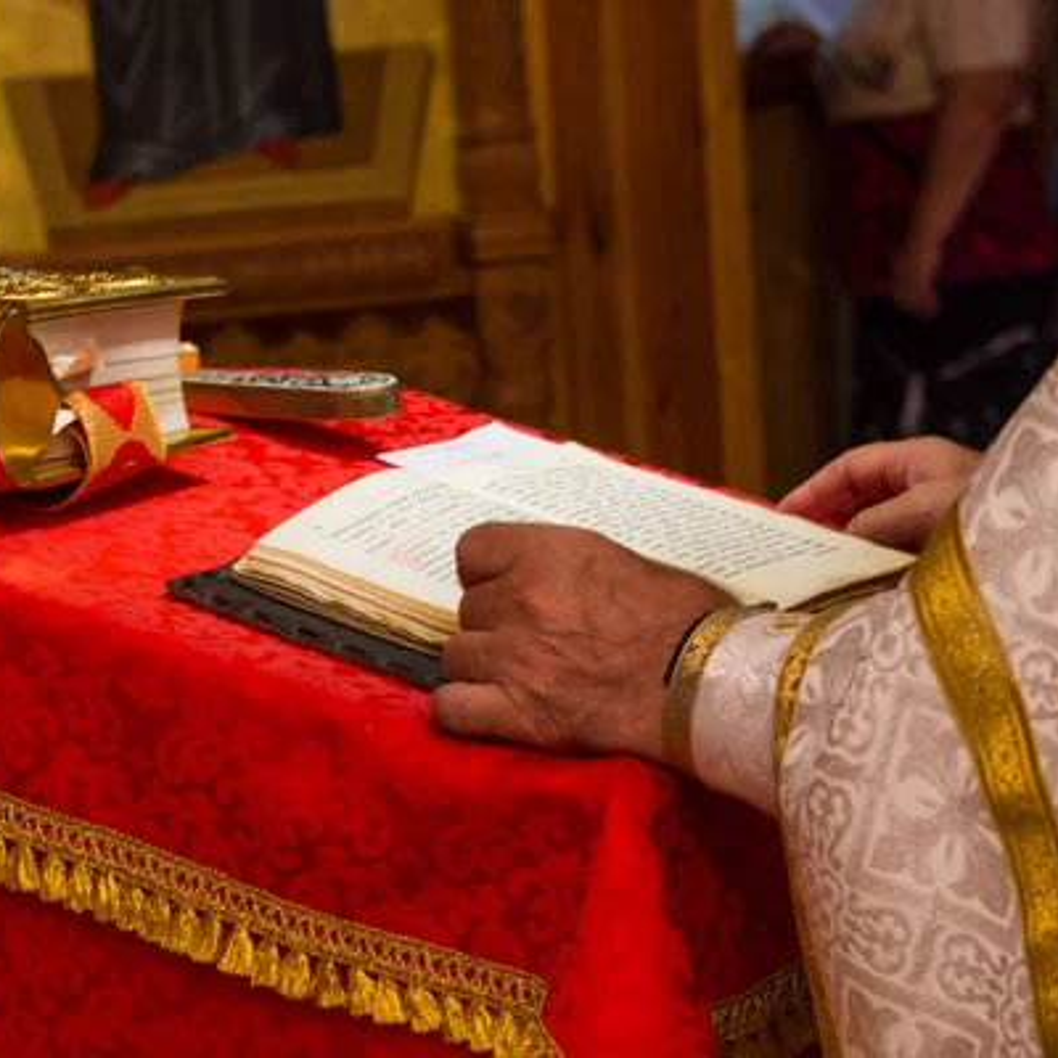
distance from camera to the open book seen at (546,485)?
It's roughly 5.7 feet from the lens.
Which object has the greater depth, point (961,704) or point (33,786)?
The farther one is point (33,786).
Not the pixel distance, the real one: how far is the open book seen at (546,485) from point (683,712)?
Approximately 1.1 feet.
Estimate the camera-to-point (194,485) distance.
Roughly 5.9 feet.
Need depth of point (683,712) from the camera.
I'd estimate 4.7 feet.
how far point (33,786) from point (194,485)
I'd say 0.8 feet.
